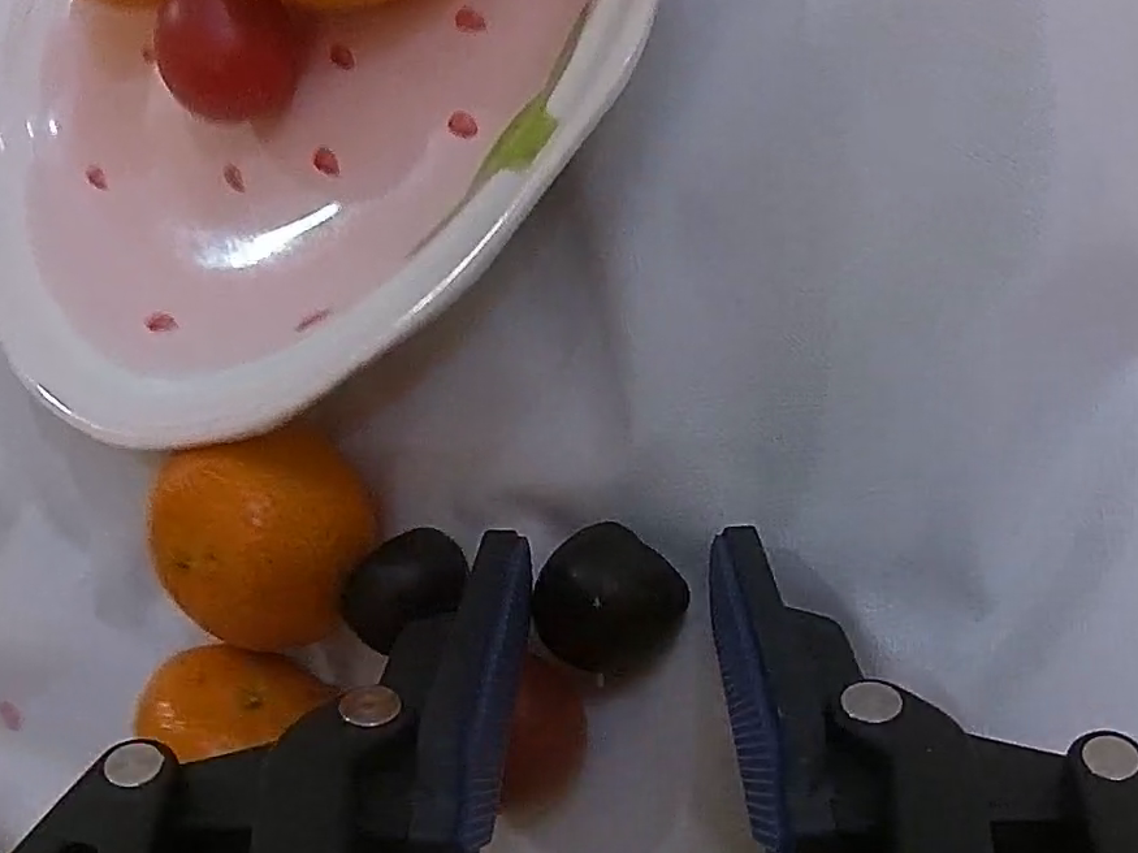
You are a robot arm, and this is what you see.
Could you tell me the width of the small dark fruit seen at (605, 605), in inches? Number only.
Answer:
0.8
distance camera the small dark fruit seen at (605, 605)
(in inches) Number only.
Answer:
4.4
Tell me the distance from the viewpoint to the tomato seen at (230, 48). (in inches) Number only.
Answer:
5.5
